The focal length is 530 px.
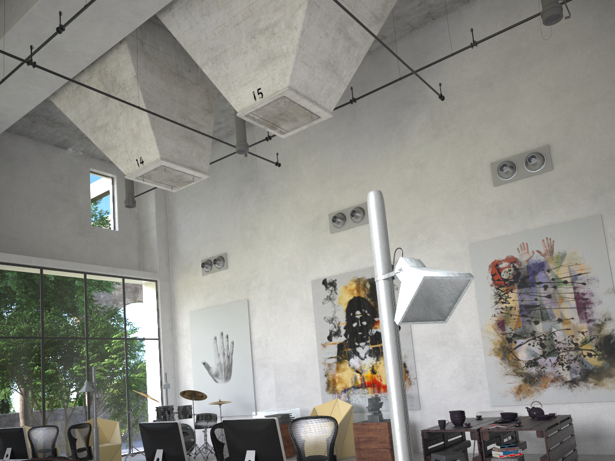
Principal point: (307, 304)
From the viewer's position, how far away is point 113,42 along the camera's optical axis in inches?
370

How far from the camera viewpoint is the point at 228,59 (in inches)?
331

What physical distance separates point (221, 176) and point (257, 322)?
439 centimetres

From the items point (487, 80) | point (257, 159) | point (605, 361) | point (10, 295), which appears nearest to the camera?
point (605, 361)

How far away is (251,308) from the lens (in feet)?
45.6

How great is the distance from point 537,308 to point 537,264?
0.78 m

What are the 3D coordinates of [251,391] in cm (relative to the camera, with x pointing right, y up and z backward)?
(-146, -228, -1368)

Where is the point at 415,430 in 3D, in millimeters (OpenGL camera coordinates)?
(2137, -2490, -10401)

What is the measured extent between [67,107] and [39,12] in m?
2.43

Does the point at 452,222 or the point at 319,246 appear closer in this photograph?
the point at 452,222

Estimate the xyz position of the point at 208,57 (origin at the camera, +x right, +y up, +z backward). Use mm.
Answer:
(-1627, 4027, -8633)

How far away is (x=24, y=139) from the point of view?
13.9 meters

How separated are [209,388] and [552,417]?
959 cm

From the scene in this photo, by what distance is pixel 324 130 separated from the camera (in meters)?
12.2

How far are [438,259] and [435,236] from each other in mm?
451

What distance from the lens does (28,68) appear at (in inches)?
389

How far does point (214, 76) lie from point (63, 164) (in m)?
7.97

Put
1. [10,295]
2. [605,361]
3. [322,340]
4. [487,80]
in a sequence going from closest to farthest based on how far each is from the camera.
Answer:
[605,361], [487,80], [322,340], [10,295]

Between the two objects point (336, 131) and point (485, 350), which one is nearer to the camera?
point (485, 350)

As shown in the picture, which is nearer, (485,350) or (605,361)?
(605,361)

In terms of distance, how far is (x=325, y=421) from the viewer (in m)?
5.88

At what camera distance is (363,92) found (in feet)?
38.2

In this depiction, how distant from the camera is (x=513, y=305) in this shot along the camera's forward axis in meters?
9.40
